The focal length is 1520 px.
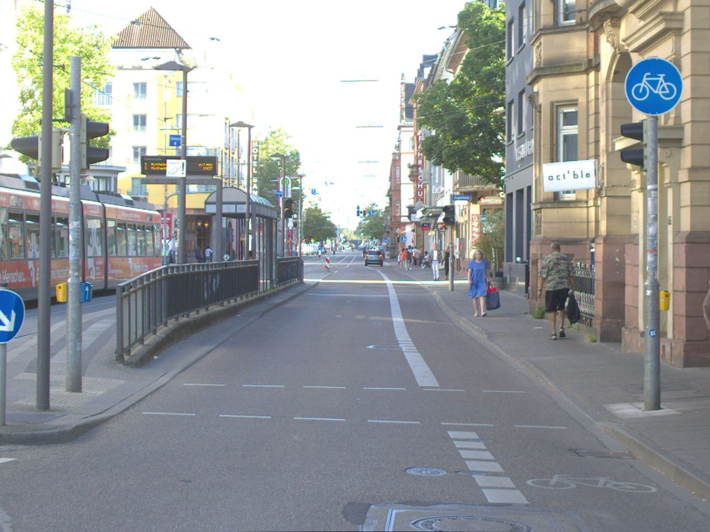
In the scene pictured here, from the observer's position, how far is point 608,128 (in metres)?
32.6

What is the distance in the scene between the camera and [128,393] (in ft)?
51.5

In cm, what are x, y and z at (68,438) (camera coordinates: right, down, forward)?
(-213, 127, 1129)

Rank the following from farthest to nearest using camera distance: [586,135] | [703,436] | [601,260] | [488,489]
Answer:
[586,135] > [601,260] > [703,436] > [488,489]

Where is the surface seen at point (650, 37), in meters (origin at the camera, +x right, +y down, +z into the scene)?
(4.60, -3.52, 23.59)

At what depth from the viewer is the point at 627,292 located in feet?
86.3

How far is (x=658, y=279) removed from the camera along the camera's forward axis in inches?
884

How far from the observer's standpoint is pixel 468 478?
10.2 meters

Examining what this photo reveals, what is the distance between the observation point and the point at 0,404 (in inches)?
529

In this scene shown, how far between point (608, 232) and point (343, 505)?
2455 centimetres

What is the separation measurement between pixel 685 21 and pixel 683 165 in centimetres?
190

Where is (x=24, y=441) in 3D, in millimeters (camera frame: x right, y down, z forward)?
(-2418, 1275, 11119)

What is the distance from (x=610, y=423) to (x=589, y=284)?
47.6ft

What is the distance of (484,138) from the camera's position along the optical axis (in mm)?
61788

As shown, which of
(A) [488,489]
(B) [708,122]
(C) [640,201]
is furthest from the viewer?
(C) [640,201]

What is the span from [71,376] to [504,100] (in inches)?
1833

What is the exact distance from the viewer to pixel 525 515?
891cm

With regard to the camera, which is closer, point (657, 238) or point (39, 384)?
point (39, 384)

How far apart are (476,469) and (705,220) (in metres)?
9.94

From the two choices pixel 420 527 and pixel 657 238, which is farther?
pixel 657 238

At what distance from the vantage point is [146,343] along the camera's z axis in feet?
67.0

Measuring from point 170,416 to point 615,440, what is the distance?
13.1 feet

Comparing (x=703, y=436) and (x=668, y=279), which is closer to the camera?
(x=703, y=436)
